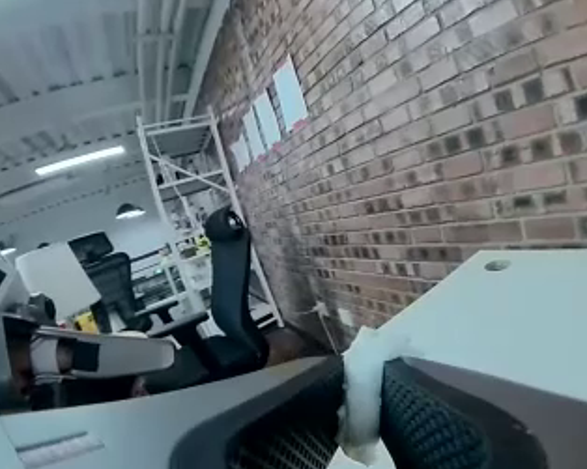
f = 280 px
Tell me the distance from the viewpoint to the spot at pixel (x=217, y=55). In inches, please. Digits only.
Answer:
77.9
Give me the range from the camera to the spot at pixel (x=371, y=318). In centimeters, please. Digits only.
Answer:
122.0
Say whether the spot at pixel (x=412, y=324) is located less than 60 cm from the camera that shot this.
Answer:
Yes.
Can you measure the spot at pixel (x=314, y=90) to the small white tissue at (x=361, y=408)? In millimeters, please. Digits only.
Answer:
1144
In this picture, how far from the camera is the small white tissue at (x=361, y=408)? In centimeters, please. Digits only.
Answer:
9.8
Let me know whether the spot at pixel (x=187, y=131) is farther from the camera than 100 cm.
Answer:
Yes.
